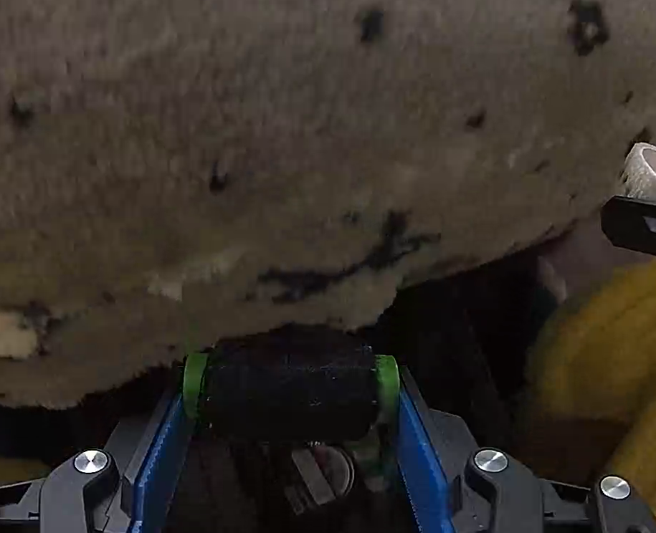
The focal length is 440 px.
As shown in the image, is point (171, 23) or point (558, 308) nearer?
point (171, 23)

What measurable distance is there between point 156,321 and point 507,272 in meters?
0.46

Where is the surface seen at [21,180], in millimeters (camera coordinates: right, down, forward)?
(-86, -24, 101)

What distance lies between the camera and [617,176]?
0.25m

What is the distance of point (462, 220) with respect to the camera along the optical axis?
0.21 metres

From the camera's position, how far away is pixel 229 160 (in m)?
0.13

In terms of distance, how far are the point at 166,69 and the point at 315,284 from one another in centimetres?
13.6

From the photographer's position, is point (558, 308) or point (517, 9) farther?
point (558, 308)

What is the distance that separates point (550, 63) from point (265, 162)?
4.56 inches

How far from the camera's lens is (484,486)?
0.223ft

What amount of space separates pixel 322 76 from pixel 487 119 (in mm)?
73

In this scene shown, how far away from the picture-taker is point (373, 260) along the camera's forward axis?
0.21m

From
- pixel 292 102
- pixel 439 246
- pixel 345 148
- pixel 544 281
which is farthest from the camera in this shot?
pixel 544 281

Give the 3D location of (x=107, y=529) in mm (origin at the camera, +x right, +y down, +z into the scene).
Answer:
(-34, 43, 55)

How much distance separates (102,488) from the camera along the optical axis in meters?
0.06

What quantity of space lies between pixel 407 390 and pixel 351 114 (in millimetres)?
83

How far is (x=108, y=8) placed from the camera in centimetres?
8.9

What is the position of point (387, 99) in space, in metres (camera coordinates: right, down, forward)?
(0.019, -0.053, 0.132)

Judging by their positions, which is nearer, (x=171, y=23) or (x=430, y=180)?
(x=171, y=23)

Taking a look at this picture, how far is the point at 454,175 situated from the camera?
17.8 cm

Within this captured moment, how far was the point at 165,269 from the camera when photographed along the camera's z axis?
15.7 centimetres

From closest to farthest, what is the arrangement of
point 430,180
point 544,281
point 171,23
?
point 171,23 → point 430,180 → point 544,281

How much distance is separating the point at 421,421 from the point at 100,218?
108mm
